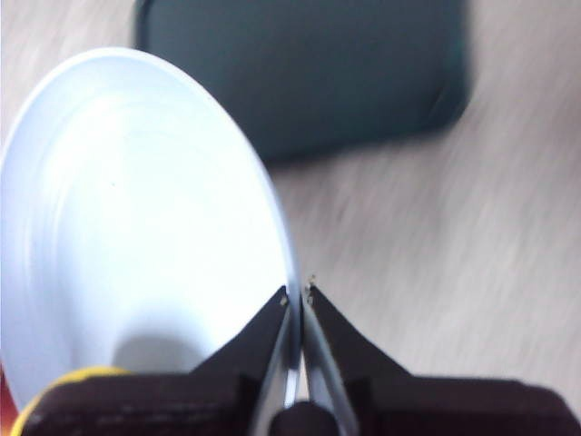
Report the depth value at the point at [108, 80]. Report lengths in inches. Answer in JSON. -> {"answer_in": 6.7}
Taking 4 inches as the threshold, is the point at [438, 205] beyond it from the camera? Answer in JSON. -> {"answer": true}
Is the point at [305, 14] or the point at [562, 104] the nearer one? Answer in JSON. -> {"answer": "point at [562, 104]"}
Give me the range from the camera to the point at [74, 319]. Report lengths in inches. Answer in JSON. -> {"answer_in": 8.2}
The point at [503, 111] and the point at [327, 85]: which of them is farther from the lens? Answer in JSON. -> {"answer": "point at [327, 85]"}
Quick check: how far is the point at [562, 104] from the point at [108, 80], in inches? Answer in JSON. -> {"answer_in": 8.1}
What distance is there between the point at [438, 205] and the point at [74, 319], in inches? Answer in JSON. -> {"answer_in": 7.9}
